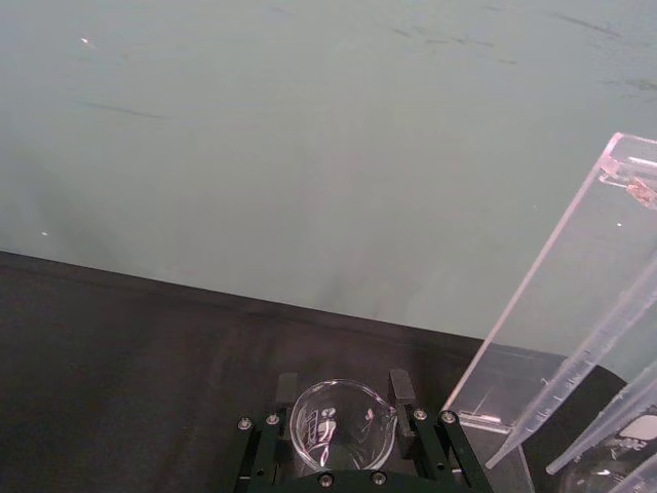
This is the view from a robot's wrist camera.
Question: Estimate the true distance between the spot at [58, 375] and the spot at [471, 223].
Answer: roughly 620 mm

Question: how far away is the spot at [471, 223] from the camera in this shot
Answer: roughly 689 mm

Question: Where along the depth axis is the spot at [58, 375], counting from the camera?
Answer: roughly 229 mm

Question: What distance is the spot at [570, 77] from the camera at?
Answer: roughly 531 mm

